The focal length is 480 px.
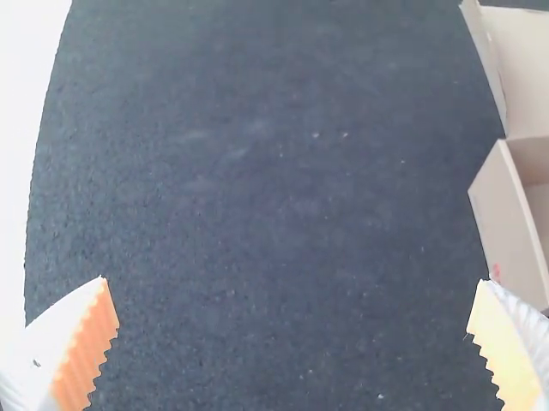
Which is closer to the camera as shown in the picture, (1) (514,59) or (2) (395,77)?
(1) (514,59)

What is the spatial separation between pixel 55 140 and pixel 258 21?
0.252 metres

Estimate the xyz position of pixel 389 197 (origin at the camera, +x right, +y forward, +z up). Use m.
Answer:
(0.078, 0.389, 0.014)

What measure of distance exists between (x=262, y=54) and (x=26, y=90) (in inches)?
11.45

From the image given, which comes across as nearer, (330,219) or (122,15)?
(330,219)

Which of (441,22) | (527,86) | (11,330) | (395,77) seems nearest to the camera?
(527,86)

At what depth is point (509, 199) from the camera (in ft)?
0.993

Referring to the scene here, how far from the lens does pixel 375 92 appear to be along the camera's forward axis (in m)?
0.432

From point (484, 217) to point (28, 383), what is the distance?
13.74 inches

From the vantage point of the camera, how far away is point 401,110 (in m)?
0.423

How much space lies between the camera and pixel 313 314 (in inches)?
13.87

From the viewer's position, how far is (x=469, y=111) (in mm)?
422

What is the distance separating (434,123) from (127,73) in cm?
31.7

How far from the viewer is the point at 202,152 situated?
41.1 cm

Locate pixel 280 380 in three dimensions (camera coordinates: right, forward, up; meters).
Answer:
(-0.011, 0.333, -0.124)

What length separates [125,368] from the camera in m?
0.336

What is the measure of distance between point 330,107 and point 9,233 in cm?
33.8

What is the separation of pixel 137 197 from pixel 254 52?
0.619 ft

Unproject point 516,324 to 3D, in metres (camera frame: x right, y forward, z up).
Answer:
(0.055, 0.103, -0.027)

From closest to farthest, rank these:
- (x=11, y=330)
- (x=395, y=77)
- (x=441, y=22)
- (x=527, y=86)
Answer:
1. (x=527, y=86)
2. (x=11, y=330)
3. (x=395, y=77)
4. (x=441, y=22)

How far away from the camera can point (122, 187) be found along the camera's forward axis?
400 mm

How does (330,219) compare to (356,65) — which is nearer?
(330,219)

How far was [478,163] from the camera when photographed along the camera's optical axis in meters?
0.400
